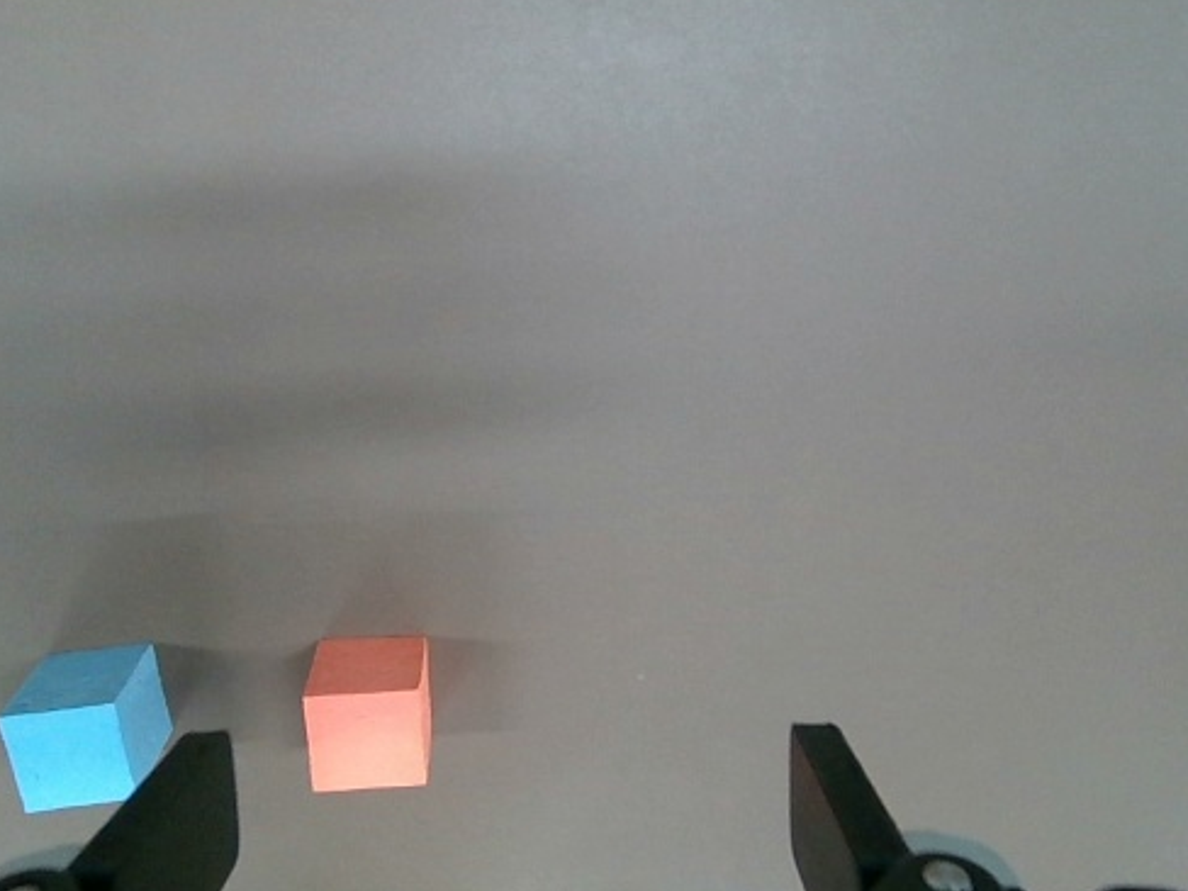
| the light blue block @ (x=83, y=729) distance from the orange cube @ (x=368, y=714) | 14.4 centimeters. |
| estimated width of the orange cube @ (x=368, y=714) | 6.7 centimeters. |
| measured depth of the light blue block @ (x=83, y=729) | 47.8 centimeters. |
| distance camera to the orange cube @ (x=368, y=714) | 49.5 centimeters. |
